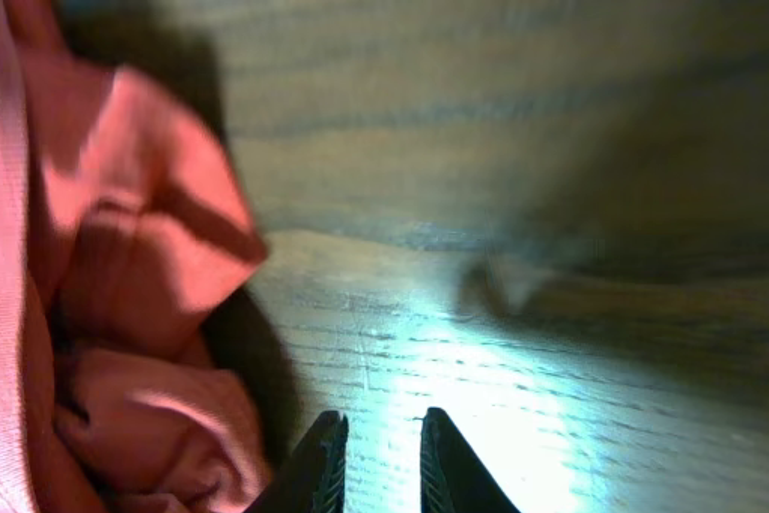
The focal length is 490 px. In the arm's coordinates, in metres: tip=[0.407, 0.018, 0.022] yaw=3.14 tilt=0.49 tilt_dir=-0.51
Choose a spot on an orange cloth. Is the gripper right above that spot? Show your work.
Orange cloth: pixel (79, 217)
Spot straight below the gripper: (437, 384)
Gap right in the image ≈ -0.099 m
Gap up in the image ≈ 0.040 m
Image right, in the arm's axes = (cos(yaw), sin(yaw)) = (cos(3.14), sin(3.14)) = (-1.000, 0.002)
Image up, in the arm's axes = (-sin(yaw), cos(yaw)) = (-0.002, -1.000)
Move = gap right × image right + gap up × image up = -0.099 × (-1.000, 0.002) + 0.040 × (-0.002, -1.000) = (0.099, -0.040) m
Goal = tip + move = (0.407, 0.018) + (0.099, -0.040) = (0.506, -0.022) m
Length of the move = √(0.099² + (-0.040)²) = 0.107 m
Lined up (within 0.02 m)? 0.107 ≥ 0.02, so no
